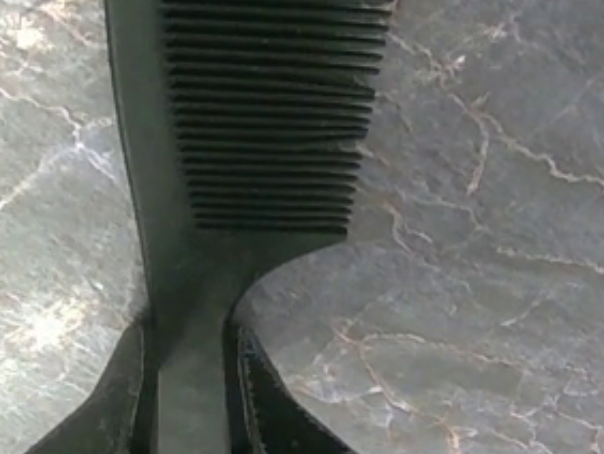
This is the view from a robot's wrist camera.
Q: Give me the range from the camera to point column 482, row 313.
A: The camera is separated from point column 482, row 313 by 14.8 cm.
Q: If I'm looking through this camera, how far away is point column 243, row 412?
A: The depth of point column 243, row 412 is 10.7 cm.
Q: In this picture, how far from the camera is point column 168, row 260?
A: The depth of point column 168, row 260 is 13.3 cm.
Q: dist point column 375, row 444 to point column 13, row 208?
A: The straight-line distance between point column 375, row 444 and point column 13, row 208 is 8.8 cm.
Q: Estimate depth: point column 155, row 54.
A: Along the camera's viewing axis, point column 155, row 54 is 10.9 cm out.
